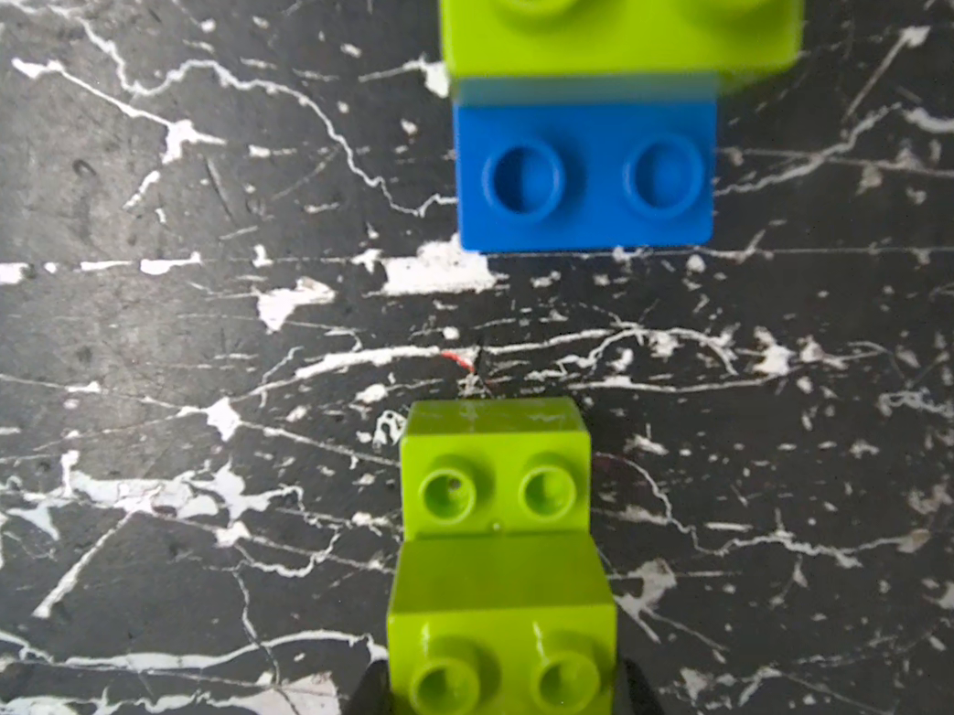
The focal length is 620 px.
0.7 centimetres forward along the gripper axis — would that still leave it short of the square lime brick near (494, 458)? yes
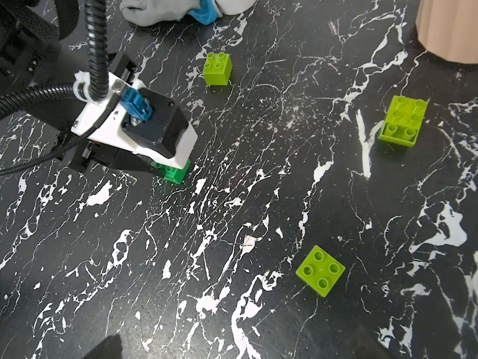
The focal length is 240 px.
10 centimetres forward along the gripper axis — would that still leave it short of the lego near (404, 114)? yes
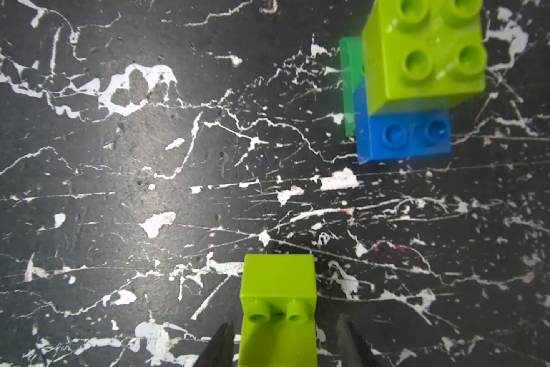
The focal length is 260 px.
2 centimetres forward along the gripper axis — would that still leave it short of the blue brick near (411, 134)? yes
